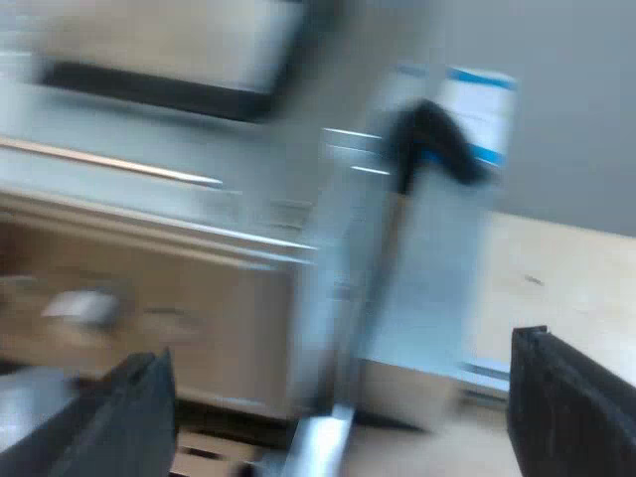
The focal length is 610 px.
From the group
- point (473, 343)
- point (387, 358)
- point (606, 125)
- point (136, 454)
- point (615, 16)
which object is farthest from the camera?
point (606, 125)

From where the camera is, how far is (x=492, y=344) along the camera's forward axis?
0.578 meters

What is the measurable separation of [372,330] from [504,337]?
17.1cm

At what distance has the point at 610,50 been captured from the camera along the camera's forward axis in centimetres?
72.9

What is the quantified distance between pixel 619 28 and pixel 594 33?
0.027m

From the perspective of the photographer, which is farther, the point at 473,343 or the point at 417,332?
the point at 473,343

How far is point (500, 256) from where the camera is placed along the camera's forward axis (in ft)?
2.190

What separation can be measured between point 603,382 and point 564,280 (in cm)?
60.0

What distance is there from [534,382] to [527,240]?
24.46 inches

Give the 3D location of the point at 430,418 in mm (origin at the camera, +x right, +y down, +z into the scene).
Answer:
(86, 140, 506)

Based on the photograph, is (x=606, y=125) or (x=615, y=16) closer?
(x=615, y=16)

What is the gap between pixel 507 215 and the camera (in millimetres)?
722

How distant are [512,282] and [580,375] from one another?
0.575 m

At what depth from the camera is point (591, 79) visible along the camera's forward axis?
0.766 metres

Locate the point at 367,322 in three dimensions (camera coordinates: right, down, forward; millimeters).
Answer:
(32, 59, 487)

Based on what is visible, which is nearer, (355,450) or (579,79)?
(355,450)

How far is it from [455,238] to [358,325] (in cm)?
14.5

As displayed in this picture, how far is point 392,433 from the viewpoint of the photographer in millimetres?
504

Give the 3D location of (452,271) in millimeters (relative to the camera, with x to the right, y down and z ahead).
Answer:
(111, 20, 537)

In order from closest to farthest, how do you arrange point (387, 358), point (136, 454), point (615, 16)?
point (136, 454) → point (387, 358) → point (615, 16)

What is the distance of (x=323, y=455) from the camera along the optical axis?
0.432 m

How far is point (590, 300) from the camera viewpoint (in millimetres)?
627

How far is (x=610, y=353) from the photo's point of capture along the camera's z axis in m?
0.577
